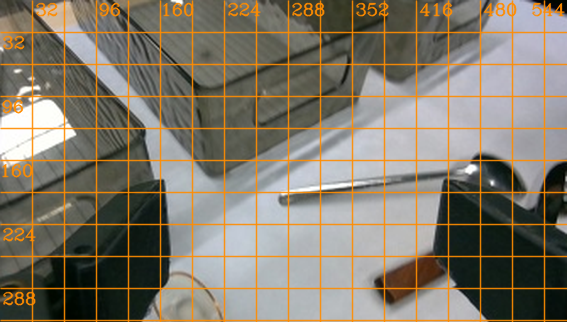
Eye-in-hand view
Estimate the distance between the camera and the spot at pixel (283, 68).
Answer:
21.9cm or so.
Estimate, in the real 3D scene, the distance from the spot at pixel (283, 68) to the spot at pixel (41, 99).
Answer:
Roughly 20.4cm.
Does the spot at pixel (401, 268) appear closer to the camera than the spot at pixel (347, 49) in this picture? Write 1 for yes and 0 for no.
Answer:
1
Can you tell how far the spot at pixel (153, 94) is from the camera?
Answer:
I'd estimate 26.8cm.
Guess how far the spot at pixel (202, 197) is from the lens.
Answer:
That's 24.0cm.
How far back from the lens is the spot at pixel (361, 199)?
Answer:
That's 25.0cm.
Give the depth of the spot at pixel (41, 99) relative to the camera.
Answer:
28.7cm, roughly.
